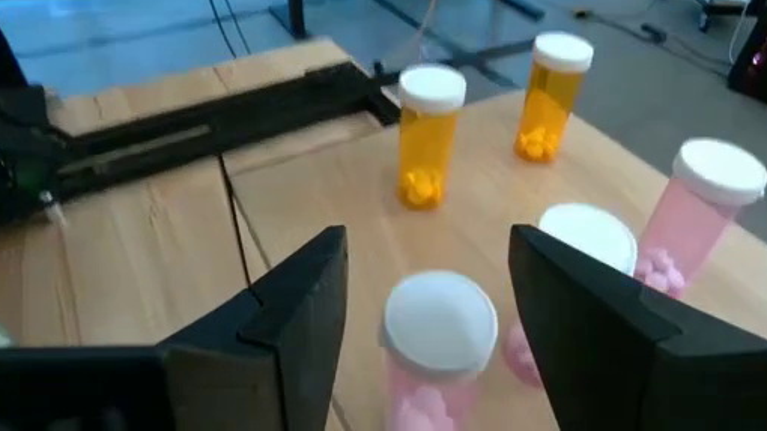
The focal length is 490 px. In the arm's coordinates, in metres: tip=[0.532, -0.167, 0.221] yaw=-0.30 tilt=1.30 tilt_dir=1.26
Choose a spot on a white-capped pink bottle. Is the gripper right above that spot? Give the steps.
White-capped pink bottle: at (435, 350)
Spot straight below the gripper: (431, 286)
Offset right in the picture ≈ 0.000 m
Offset up in the picture ≈ -0.015 m
Picture right, in the arm's axes = (cos(yaw), sin(yaw)) = (cos(-0.30), sin(-0.30)) = (0.955, -0.296)
Picture up, in the arm's axes = (-sin(yaw), cos(yaw)) = (0.296, 0.955)
Move = offset right × picture right + offset up × picture up = 0.000 × (0.955, -0.296) + (-0.015) × (0.296, 0.955) = (-0.004, -0.014) m
New position = tip + move = (0.532, -0.167) + (-0.004, -0.014) = (0.528, -0.181) m
Distance to move = √((-0.004)² + (-0.014)²) = 0.015 m
Lined up (within 0.02 m)? 0.015 < 0.02, so yes
